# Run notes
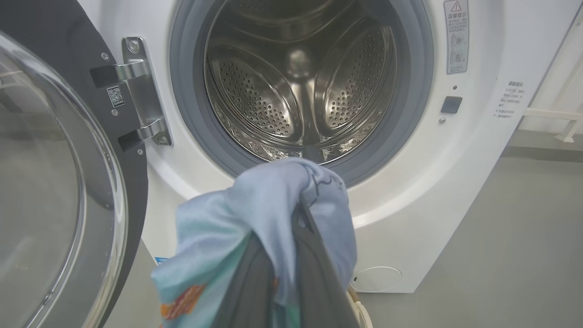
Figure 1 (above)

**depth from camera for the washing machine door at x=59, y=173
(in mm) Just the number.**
195

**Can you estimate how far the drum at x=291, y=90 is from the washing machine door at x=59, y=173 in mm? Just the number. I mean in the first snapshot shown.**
497

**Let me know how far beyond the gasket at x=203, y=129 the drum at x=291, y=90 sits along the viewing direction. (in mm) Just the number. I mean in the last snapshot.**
285

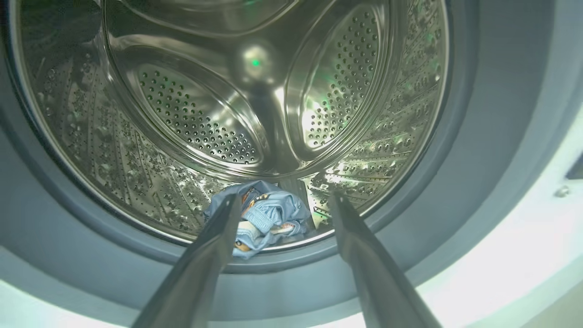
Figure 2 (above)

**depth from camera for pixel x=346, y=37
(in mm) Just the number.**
363

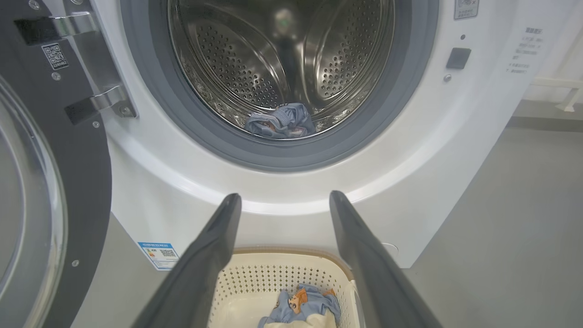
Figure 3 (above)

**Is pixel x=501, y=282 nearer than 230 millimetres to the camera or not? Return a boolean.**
false

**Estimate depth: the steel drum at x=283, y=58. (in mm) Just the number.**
540

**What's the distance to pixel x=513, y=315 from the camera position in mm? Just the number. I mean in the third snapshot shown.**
425

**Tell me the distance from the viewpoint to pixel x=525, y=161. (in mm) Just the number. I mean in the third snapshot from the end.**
1097

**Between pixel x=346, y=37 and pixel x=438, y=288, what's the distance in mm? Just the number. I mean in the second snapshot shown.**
358

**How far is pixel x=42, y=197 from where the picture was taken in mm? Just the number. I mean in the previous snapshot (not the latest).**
136

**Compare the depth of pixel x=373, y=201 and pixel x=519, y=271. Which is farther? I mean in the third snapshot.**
pixel x=519, y=271

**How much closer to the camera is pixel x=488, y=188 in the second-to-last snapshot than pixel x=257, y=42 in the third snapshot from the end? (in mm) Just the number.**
408

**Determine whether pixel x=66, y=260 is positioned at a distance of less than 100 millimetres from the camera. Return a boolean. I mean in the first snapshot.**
false

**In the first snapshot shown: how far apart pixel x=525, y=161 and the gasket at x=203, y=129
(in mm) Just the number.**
1553

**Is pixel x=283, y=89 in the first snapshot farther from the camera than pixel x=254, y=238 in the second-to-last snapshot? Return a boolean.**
true

